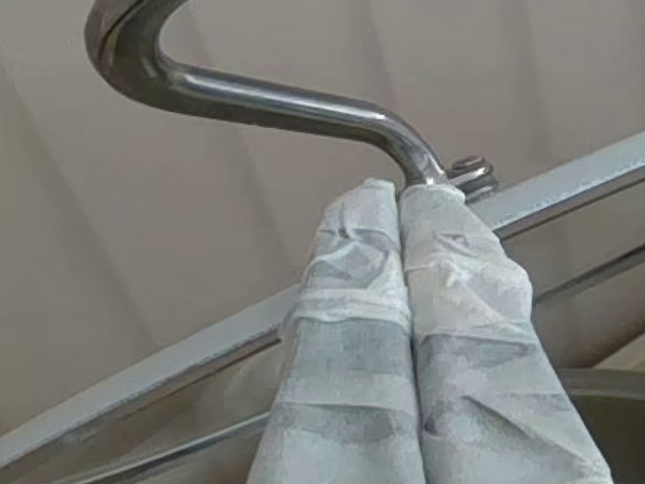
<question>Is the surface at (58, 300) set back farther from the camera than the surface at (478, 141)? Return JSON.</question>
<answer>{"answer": false}</answer>
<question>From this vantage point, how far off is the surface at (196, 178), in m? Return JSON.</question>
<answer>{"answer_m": 0.388}</answer>
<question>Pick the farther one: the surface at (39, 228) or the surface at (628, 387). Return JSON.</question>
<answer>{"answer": "surface at (628, 387)"}</answer>
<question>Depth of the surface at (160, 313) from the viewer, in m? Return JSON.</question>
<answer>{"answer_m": 0.413}</answer>
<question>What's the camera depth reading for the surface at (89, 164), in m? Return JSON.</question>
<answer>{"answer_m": 0.362}</answer>
